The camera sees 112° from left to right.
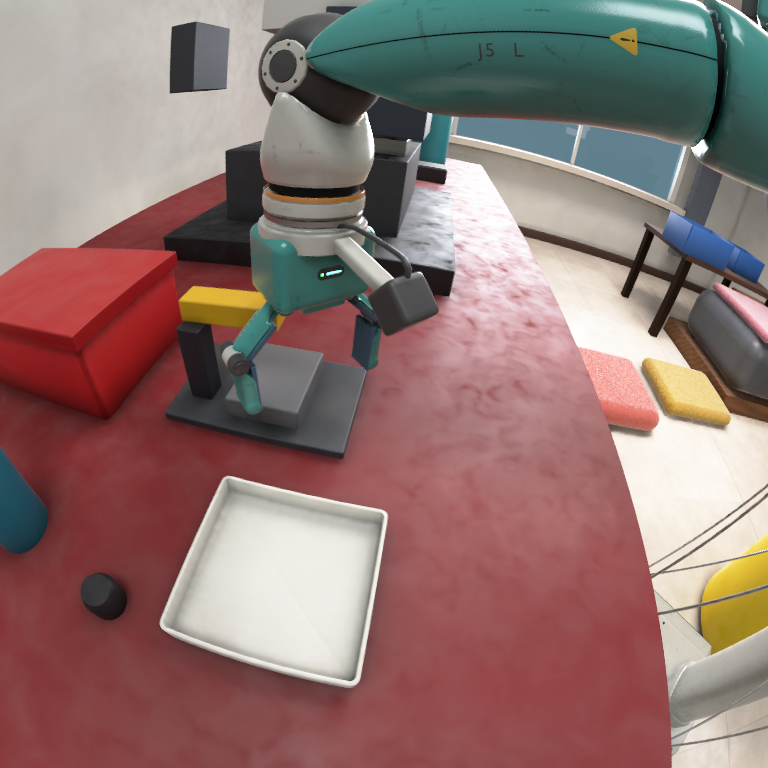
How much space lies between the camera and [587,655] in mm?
215

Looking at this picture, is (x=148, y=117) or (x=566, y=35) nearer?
(x=566, y=35)

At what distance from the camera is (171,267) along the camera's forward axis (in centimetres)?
38.6

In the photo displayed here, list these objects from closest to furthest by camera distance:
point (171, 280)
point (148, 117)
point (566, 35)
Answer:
point (566, 35) < point (171, 280) < point (148, 117)

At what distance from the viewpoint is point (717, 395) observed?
1753 millimetres

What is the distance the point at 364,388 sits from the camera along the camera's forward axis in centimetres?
41.2

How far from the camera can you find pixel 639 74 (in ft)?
0.295

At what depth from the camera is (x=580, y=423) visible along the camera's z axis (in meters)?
0.408

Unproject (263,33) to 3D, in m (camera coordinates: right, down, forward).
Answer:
(-0.599, -1.741, 1.345)

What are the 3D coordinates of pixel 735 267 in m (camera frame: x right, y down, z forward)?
(2.550, -0.845, 1.966)

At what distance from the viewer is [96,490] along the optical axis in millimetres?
270

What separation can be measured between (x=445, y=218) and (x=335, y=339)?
1.539 feet

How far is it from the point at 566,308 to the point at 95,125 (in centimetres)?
266.0

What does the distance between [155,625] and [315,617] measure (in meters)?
0.114

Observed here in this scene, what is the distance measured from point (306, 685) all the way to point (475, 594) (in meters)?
0.135

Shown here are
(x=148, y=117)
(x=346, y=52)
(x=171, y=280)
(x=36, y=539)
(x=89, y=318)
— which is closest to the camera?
(x=346, y=52)

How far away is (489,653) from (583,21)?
343 mm

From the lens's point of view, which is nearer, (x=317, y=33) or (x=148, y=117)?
(x=317, y=33)

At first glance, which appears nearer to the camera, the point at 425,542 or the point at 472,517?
the point at 425,542

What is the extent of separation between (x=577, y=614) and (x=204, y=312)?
1.274ft

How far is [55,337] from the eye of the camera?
0.257 meters

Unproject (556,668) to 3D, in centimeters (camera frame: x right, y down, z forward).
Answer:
(12.2, 20.1, 20.9)

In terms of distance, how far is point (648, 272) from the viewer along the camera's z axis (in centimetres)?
349.6
